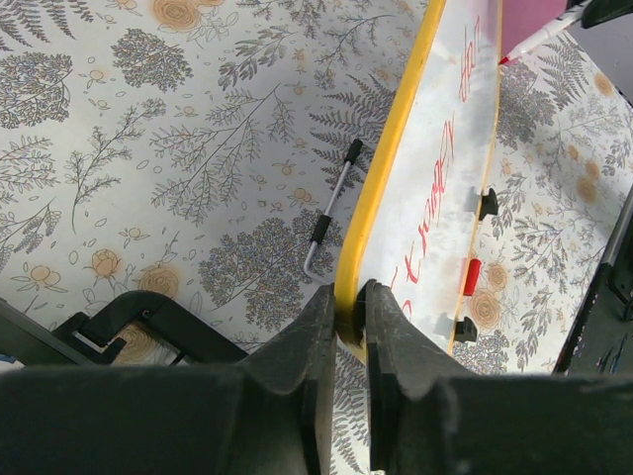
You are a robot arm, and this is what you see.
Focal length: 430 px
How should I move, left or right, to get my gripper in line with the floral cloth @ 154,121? The floral cloth @ 154,121? left.
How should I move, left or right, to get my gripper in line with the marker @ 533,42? The marker @ 533,42? right.
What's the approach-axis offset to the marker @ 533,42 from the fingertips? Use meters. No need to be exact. About 0.20 meters along the axis.
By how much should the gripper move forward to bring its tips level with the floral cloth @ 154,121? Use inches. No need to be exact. Approximately 9 inches.
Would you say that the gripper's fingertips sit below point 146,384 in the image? No.
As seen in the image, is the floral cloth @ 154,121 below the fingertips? No.
